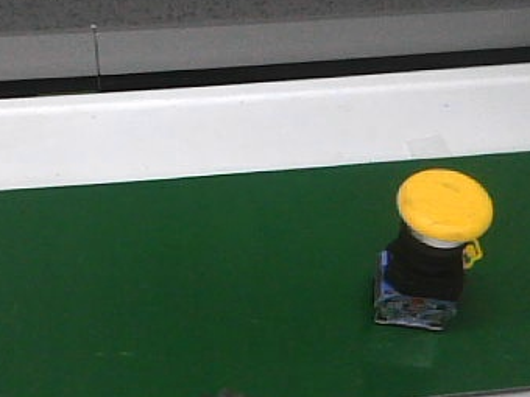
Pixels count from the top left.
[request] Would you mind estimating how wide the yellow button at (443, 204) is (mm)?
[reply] Around 37 mm across.
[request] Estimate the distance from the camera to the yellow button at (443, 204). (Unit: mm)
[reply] It's about 311 mm away.
